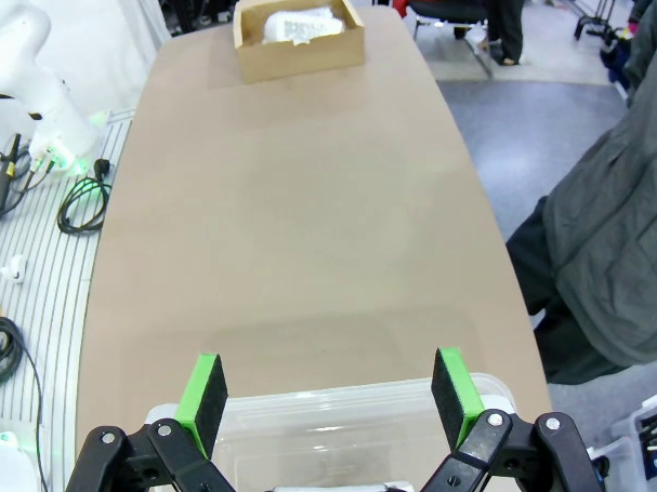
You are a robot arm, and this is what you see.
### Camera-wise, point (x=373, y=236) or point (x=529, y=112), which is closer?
point (x=373, y=236)

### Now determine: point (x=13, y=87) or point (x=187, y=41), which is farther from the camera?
point (x=187, y=41)

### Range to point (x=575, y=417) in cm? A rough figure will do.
115 centimeters

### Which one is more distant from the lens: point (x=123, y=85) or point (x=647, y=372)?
point (x=123, y=85)

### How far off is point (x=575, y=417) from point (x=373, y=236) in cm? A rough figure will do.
123 centimeters

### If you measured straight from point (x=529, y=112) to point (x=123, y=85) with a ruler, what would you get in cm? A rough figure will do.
226 centimeters

